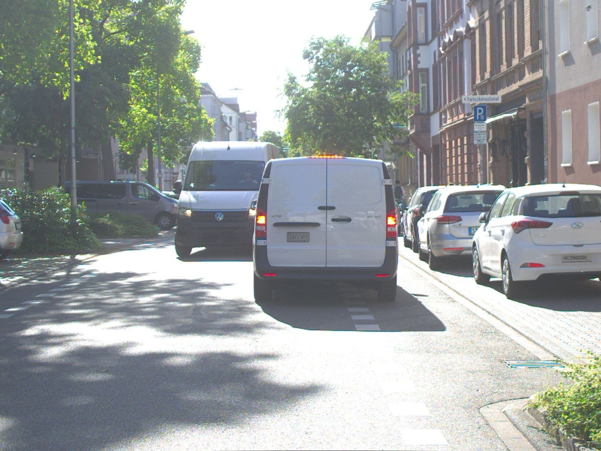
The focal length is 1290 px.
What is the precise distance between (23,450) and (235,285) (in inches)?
479

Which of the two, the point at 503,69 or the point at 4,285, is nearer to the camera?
the point at 4,285

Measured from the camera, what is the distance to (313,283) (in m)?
17.3

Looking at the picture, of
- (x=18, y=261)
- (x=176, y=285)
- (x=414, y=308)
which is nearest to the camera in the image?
(x=414, y=308)

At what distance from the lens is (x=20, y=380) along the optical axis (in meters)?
10.6

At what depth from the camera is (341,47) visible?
53.4 m

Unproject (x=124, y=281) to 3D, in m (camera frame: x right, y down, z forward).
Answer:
(-2.89, 0.92, 21.19)

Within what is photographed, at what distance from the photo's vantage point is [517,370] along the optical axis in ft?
36.3

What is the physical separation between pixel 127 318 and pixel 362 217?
3.19 meters

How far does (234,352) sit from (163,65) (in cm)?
4471

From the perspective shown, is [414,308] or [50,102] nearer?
[414,308]

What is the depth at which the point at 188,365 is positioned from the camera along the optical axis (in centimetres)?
1121

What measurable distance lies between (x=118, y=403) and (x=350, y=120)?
4601 centimetres

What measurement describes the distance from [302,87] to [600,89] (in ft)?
88.0

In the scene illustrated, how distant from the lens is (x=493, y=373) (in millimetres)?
10808

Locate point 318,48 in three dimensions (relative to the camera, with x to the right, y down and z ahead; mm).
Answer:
(791, -7622, 55835)

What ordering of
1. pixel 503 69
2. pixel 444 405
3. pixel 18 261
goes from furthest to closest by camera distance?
pixel 503 69 → pixel 18 261 → pixel 444 405

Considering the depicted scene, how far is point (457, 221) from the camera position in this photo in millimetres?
22375

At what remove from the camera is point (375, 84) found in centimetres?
5396

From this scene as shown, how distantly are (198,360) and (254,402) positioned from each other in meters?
2.19

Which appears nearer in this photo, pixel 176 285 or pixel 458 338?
pixel 458 338

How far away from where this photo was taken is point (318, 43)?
183ft

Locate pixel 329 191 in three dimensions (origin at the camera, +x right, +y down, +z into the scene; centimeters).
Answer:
(37, -42, 1613)
